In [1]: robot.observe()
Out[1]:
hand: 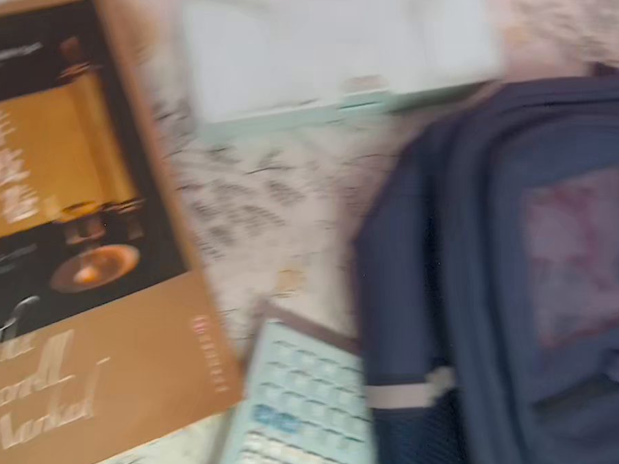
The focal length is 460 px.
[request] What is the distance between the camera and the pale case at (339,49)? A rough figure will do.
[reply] 27 cm
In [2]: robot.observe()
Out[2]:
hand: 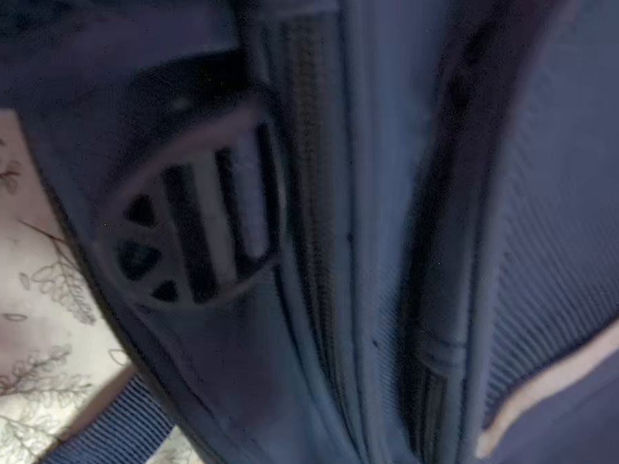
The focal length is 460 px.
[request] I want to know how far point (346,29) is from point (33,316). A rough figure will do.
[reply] 9 cm
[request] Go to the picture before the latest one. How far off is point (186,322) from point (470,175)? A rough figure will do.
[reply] 16 cm
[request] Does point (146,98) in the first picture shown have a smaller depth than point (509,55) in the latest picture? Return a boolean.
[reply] false
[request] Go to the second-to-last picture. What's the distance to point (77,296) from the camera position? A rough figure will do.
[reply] 21 cm
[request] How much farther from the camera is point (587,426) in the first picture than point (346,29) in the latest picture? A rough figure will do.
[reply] 18 cm
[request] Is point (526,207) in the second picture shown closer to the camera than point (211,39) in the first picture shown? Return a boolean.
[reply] true
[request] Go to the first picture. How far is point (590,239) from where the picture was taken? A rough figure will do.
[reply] 27 cm
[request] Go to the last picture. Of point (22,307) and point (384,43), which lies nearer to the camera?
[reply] point (384,43)
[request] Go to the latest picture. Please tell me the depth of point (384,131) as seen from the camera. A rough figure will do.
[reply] 8 cm
